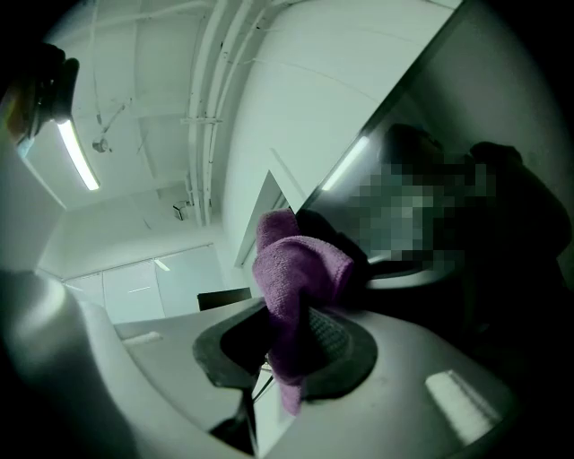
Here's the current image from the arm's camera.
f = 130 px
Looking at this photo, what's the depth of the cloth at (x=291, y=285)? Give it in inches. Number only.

3.6

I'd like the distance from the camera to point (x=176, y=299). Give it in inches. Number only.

70.2

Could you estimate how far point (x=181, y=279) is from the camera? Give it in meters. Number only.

1.993

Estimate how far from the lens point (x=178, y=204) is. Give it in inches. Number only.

89.6

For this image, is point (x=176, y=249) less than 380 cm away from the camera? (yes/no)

Yes.

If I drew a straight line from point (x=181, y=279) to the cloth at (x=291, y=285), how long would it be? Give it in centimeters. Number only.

279.9

